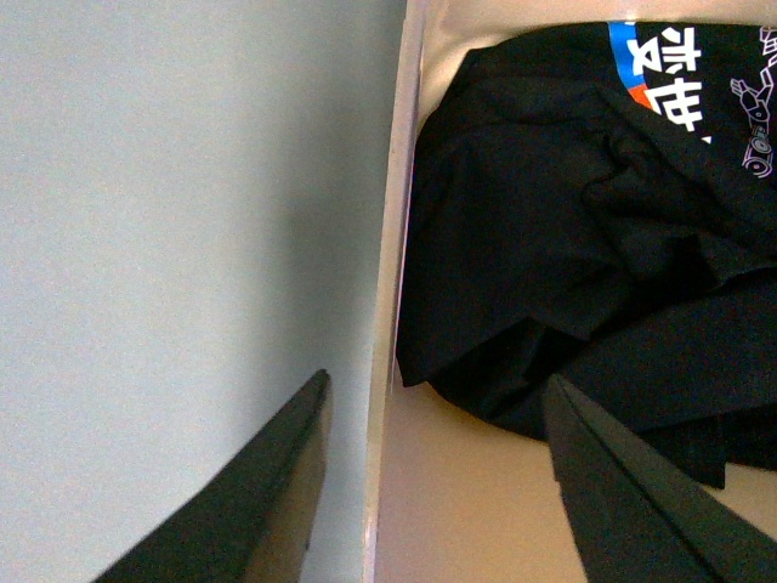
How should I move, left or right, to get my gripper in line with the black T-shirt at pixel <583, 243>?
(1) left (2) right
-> (2) right
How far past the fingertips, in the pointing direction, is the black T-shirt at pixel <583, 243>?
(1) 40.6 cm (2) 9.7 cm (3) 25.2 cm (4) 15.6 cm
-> (4) 15.6 cm
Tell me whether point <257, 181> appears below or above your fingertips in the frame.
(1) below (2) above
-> (2) above
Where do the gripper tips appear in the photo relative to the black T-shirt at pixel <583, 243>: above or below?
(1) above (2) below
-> (2) below
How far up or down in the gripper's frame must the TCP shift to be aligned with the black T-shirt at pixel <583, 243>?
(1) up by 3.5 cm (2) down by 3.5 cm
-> (2) down by 3.5 cm
